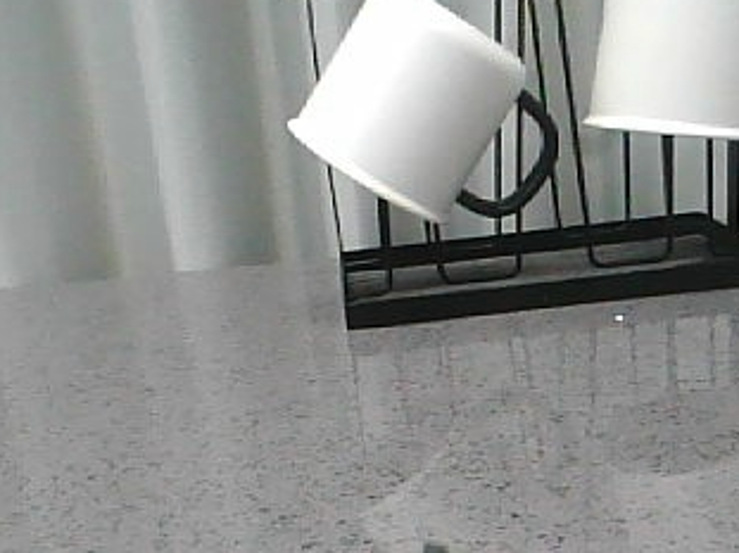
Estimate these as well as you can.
**Does the HOME mug at (419, 86) measure less than 14 cm from side to side? Reply YES or NO.**
YES.

